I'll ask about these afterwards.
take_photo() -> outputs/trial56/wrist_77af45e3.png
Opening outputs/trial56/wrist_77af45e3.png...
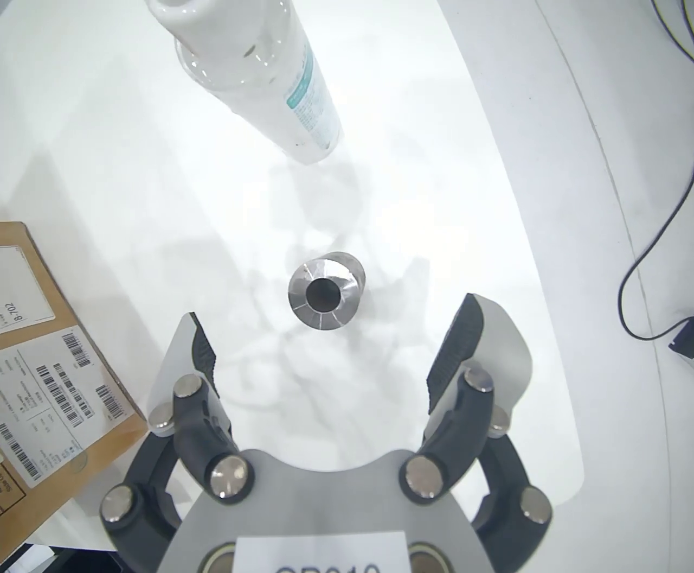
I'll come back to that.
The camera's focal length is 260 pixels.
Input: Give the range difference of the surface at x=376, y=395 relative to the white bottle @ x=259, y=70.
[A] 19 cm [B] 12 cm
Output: B
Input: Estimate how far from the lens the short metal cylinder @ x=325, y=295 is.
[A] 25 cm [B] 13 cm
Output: B
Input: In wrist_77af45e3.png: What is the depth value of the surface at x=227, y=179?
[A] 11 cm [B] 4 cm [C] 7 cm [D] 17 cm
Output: D
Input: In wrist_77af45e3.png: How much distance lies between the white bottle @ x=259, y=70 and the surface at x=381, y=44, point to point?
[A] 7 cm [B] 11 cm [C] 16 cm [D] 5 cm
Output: B
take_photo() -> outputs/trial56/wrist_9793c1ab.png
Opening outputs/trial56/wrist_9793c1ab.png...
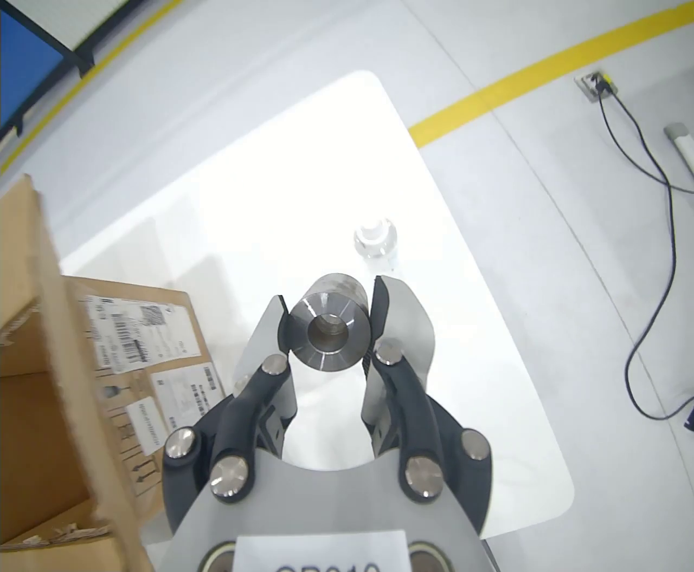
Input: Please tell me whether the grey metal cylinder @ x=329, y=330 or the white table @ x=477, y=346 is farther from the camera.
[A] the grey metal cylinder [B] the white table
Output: B
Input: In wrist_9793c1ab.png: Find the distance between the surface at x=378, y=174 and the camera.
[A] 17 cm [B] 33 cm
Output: B
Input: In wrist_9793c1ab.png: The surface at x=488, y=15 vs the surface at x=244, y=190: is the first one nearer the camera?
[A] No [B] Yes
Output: A
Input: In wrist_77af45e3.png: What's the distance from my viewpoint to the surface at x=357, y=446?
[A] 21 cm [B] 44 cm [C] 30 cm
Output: A
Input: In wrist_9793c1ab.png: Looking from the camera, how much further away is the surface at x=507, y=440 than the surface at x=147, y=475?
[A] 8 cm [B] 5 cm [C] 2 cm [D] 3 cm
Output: B
